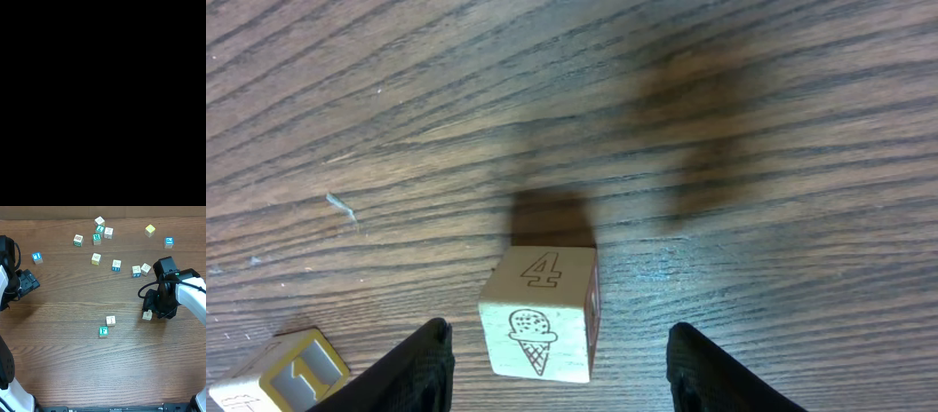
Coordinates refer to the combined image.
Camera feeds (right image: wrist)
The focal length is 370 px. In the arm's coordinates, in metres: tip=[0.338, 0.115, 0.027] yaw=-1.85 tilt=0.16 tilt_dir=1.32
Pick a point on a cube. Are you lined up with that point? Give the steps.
Cube: at (539, 309)
Where the gripper would land: (570, 330)
Offset right in the image ≈ -0.008 m
Offset up in the image ≈ 0.006 m
Image right, in the arm's axes = (cos(yaw), sin(yaw)) = (cos(-1.85), sin(-1.85)) = (-0.276, -0.961)
Image up, in the arm's axes = (-sin(yaw), cos(yaw)) = (0.961, -0.276)
Move = offset right · image right + offset up · image up = -0.008 · (-0.276, -0.961) + 0.006 · (0.961, -0.276) = (0.008, 0.006) m
Goal = tip + move = (0.338, 0.115) + (0.008, 0.006) = (0.346, 0.121) m
Length of the move = √(0.008² + 0.006²) = 0.010 m
Lined up (within 0.02 m)? 0.010 < 0.02, so yes
